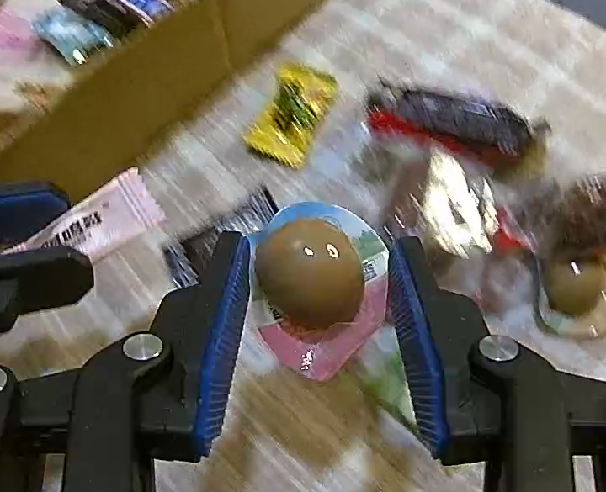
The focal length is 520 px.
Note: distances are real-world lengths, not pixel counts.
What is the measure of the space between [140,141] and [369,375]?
0.144 meters

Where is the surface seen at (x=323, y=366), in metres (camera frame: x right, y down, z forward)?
(0.005, 0.030, 0.125)

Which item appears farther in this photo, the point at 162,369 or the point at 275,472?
the point at 275,472

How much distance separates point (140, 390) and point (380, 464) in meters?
0.120

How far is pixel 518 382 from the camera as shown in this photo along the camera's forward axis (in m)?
0.076

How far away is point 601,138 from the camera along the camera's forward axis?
21.2 centimetres

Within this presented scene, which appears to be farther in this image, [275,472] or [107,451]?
[275,472]

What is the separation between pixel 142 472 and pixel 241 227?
14.5 cm

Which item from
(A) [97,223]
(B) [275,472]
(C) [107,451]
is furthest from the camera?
(B) [275,472]

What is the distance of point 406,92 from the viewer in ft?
0.663

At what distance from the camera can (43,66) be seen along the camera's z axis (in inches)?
8.43

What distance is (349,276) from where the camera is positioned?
12.2cm

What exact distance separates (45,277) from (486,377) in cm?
10.1

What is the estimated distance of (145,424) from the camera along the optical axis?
0.074 meters

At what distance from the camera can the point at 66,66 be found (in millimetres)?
215

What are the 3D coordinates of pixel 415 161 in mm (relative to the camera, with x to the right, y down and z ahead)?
(42, -30, 188)

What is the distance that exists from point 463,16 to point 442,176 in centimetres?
12.7

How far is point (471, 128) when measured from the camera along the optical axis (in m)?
0.197

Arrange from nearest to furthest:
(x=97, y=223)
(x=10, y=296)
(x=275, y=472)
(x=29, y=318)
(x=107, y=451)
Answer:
(x=107, y=451) → (x=10, y=296) → (x=97, y=223) → (x=275, y=472) → (x=29, y=318)

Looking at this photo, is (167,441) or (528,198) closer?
(167,441)

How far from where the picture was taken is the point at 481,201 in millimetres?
181

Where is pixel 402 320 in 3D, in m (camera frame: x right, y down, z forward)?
(0.020, 0.016, 0.106)

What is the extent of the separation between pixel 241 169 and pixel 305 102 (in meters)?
0.042
